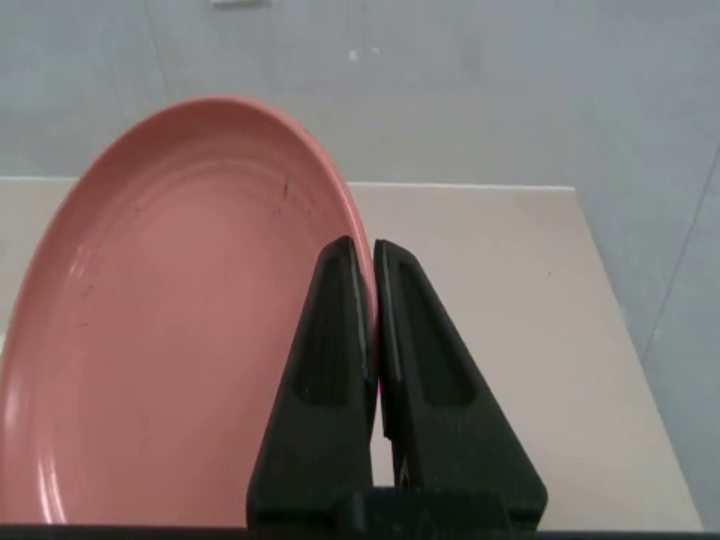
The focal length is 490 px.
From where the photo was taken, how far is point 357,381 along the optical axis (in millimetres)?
83

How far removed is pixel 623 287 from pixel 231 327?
2.641 feet

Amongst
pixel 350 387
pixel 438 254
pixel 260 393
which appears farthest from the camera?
pixel 438 254

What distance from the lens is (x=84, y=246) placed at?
0.603 feet

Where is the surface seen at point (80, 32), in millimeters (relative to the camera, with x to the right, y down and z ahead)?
(-434, -369, 721)

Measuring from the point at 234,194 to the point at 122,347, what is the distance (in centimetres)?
7.2

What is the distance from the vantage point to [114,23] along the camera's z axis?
705mm

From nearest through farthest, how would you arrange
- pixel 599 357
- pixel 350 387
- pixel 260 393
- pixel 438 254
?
pixel 350 387, pixel 260 393, pixel 599 357, pixel 438 254

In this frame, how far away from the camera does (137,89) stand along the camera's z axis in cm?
76.1

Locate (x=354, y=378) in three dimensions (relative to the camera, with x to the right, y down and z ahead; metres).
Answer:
(-0.001, 0.019, 0.084)

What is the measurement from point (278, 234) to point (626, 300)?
816 mm

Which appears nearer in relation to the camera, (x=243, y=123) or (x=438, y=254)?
(x=243, y=123)

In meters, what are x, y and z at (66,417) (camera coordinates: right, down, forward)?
(-0.111, 0.056, 0.176)

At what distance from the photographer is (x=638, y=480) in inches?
14.82

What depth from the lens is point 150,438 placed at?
0.519ft

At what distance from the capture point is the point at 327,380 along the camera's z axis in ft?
0.272

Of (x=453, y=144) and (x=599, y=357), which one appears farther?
(x=453, y=144)

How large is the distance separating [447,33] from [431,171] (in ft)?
0.644

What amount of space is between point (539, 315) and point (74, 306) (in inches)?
18.72

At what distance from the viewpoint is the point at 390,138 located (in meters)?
0.739

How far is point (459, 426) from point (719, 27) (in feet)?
2.395

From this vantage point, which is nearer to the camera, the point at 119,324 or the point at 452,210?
the point at 119,324

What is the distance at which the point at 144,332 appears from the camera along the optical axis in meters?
0.170
